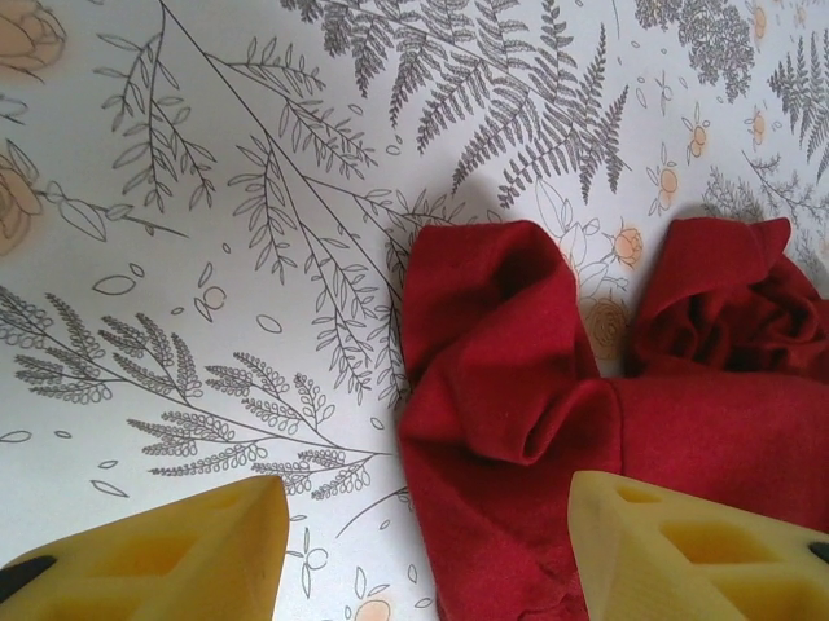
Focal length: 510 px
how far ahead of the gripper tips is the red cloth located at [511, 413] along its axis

1.8 inches

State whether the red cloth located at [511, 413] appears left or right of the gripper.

right

